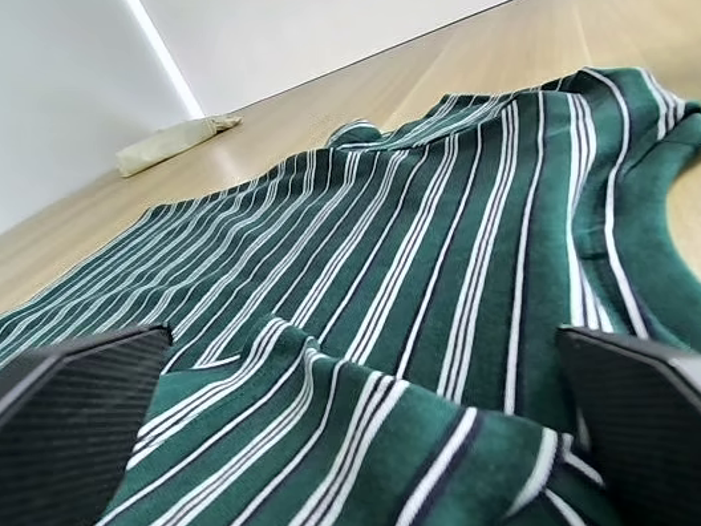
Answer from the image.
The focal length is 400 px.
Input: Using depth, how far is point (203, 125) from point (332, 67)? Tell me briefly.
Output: The estimated distance from point (332, 67) to point (203, 125) is 12.2in.
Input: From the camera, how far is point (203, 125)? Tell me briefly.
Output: The photo places point (203, 125) at a depth of 28.6in.
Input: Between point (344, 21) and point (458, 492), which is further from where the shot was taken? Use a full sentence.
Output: Of point (458, 492) and point (344, 21), the one with the larger depth is point (344, 21).
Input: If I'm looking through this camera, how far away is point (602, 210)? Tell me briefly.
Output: The camera sees point (602, 210) at a depth of 5.8in.
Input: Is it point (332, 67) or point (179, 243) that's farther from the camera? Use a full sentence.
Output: Between point (332, 67) and point (179, 243), the one lying at greater depth is point (332, 67).
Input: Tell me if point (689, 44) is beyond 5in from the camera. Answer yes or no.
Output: Yes.
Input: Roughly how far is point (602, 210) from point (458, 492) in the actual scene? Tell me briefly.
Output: The real-world distance between point (602, 210) and point (458, 492) is approximately 4.7in.
